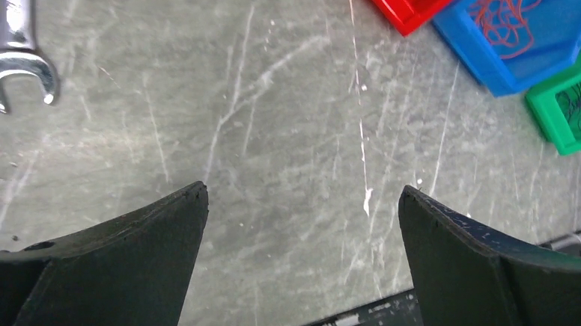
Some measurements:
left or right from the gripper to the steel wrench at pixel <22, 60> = left
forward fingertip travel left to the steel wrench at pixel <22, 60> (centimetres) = 12.4
